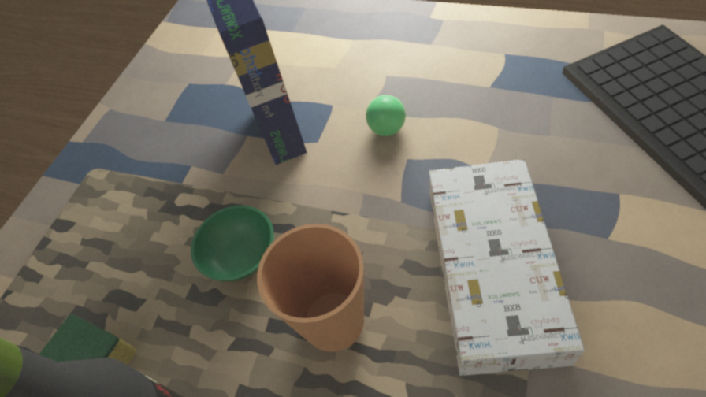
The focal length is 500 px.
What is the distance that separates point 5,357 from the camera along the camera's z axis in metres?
0.212

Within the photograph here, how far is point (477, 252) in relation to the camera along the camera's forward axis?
16.24 inches

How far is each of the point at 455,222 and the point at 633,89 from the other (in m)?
0.255

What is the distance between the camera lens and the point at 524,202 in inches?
17.02

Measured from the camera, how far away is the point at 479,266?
1.330 feet

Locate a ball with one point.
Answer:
(385, 115)

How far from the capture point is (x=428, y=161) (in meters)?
0.523

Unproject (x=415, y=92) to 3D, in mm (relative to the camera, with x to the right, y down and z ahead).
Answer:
(72, -122, 580)

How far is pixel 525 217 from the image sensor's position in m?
0.424

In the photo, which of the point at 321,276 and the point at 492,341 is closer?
the point at 492,341

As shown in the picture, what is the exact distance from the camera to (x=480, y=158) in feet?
1.691

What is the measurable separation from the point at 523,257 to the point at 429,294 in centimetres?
8.7

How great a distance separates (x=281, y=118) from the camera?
49.9cm

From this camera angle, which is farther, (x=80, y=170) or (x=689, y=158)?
(x=80, y=170)

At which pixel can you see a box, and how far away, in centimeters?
(258, 75), 45.0 centimeters

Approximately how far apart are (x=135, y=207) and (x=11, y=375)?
34.3cm

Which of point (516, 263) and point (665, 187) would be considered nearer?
point (516, 263)

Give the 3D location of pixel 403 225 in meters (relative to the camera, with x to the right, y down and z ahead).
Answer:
(0.048, 0.026, 0.481)

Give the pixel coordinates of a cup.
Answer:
[315,284]

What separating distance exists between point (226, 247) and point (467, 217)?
231mm
